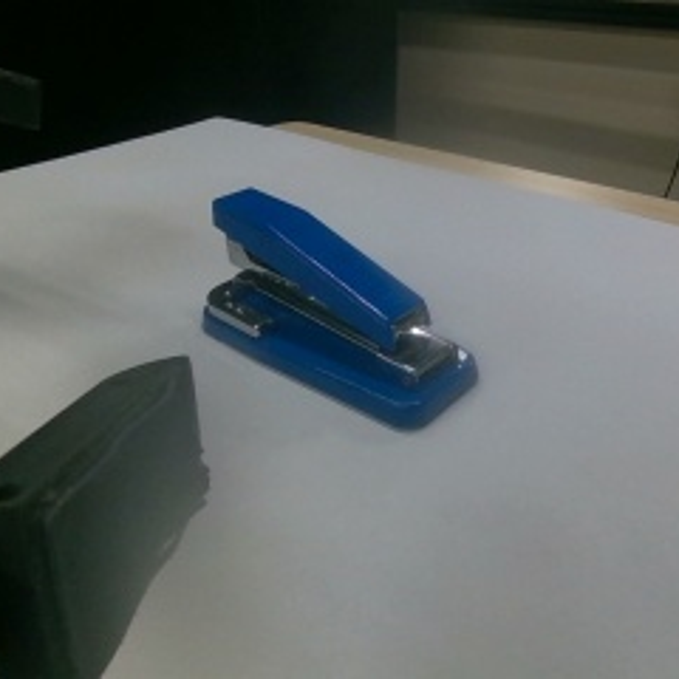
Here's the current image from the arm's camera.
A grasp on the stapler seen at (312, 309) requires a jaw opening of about 5.7 cm.
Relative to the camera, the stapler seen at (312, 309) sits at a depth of 26.3 cm.
